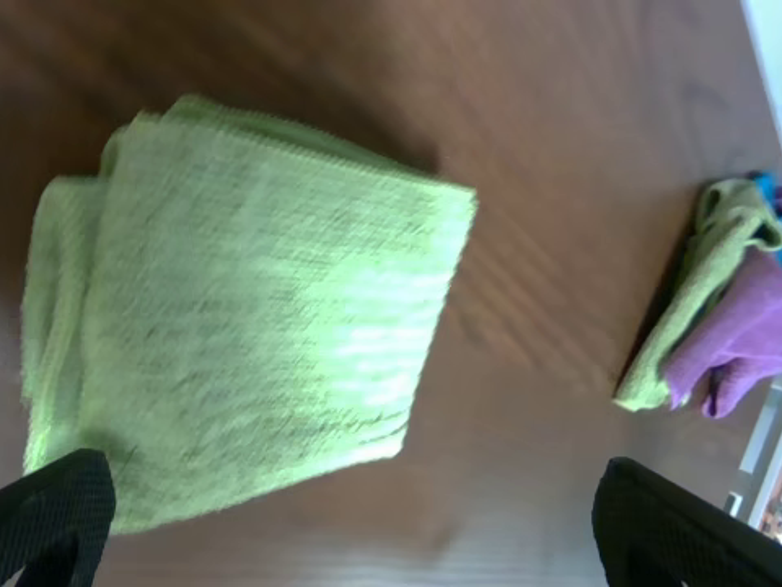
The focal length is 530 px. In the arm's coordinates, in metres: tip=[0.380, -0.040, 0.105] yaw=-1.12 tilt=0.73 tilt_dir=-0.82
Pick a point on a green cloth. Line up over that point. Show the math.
Green cloth: at (241, 266)
Going straight down, the gripper lands at: (186, 367)
Error right in the image ≈ 0.019 m
Error up in the image ≈ 0.025 m
Image right, in the arm's axes = (cos(yaw), sin(yaw)) = (cos(-1.12), sin(-1.12)) = (0.436, -0.900)
Image up, in the arm's axes = (-sin(yaw), cos(yaw)) = (0.900, 0.436)
Move = error right × image right + error up × image up = 0.019 × (0.436, -0.900) + 0.025 × (0.900, 0.436) = (0.031, -0.006) m
Target = tip + move = (0.380, -0.040) + (0.031, -0.006) = (0.411, -0.046) m
Length of the move = √(0.031² + (-0.006)²) = 0.032 m
Lined up to begin with (within 0.02 m)? 0.032 ≥ 0.02, so no
